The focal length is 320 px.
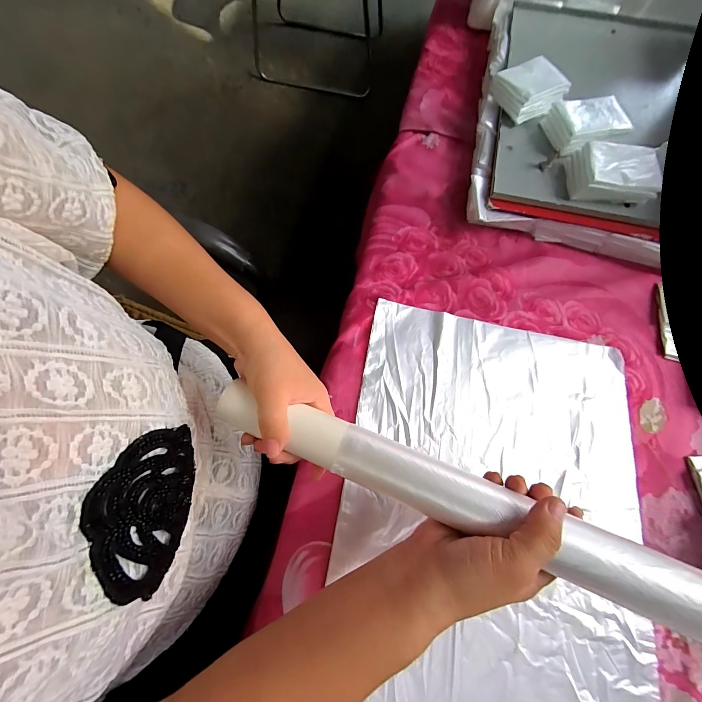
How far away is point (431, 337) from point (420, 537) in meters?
0.210

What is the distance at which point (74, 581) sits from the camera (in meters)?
0.159

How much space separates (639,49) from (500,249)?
39.6 cm

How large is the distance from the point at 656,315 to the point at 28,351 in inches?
22.59

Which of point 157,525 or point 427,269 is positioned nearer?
point 157,525

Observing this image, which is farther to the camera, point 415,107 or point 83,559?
point 415,107

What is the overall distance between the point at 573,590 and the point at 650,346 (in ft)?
0.921

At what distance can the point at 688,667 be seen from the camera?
10.61 inches

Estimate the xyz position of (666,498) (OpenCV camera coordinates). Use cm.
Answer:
(31.6, 14.8, 31.6)

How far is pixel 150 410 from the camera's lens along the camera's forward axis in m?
0.201

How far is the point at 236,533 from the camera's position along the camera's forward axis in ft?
1.072

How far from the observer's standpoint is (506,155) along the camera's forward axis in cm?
40.8

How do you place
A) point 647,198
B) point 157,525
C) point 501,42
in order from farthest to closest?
point 501,42, point 647,198, point 157,525

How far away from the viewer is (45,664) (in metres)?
0.141

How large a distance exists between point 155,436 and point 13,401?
74 millimetres

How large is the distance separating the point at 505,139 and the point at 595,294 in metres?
0.232

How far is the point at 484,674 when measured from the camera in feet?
0.856

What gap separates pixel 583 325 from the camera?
37.6cm

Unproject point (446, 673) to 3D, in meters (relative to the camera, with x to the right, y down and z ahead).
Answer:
(0.079, 0.268, 0.262)

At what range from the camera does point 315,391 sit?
26.6 cm

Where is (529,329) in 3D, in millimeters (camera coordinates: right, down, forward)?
(211, -25, 372)

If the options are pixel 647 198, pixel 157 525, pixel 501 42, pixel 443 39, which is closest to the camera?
pixel 157 525

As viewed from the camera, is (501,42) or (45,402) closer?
(45,402)
